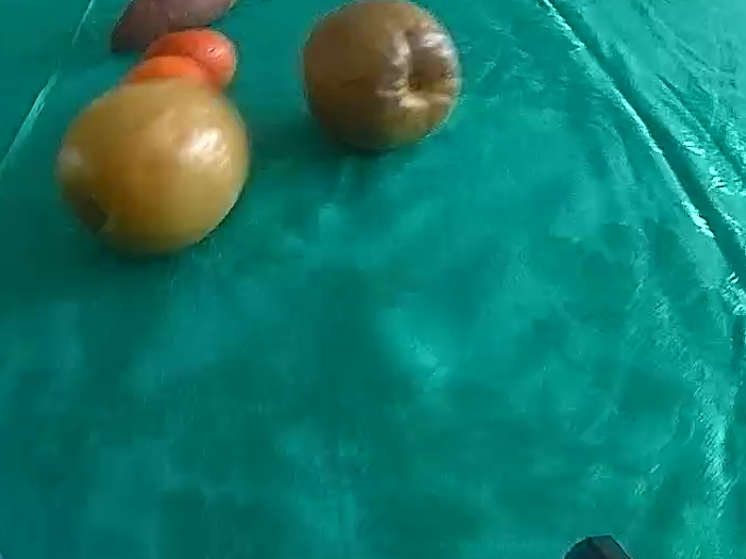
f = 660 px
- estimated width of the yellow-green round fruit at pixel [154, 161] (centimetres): 5
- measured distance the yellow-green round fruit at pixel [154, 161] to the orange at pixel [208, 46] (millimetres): 87
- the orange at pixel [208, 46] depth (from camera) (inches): 8
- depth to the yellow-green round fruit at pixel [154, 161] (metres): 0.15
